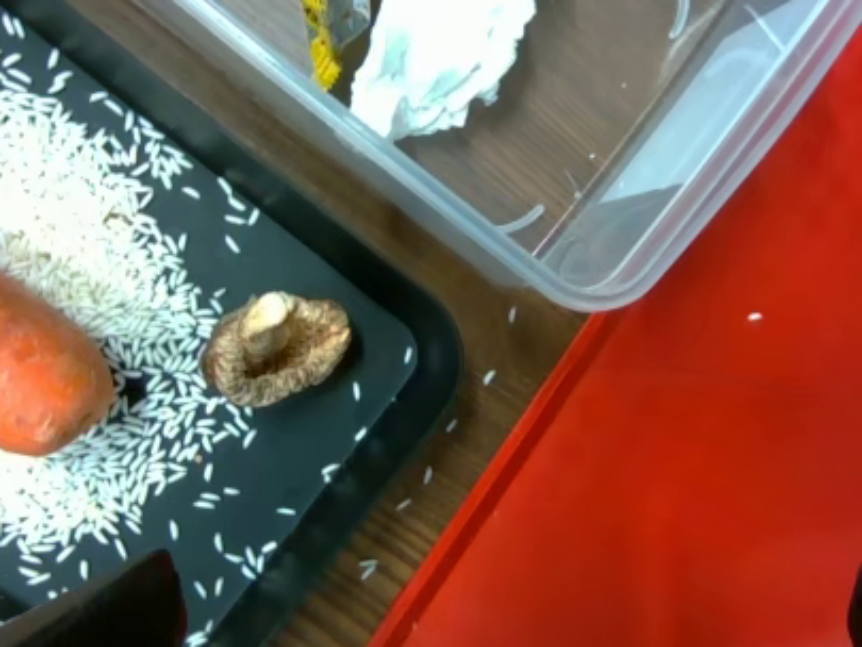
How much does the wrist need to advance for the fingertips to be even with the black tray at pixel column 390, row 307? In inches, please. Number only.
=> 6.2
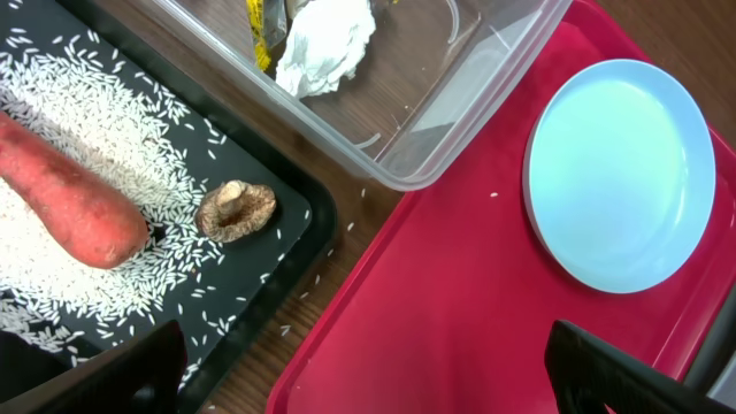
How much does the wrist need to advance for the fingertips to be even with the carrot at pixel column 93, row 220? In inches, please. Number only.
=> 3.7
